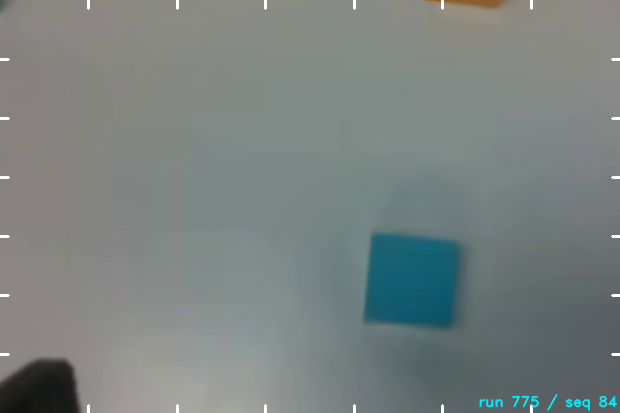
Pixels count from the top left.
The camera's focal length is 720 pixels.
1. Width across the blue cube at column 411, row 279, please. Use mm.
43 mm.
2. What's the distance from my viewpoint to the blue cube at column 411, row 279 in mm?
334 mm.
